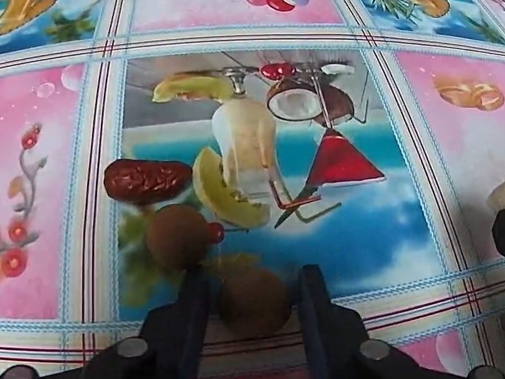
5 centimetres of clearance, enough for the brown round fruit at column 177, row 236?
Yep
please estimate depth for the brown round fruit at column 177, row 236
I need it in cm.
I'd estimate 12 centimetres.
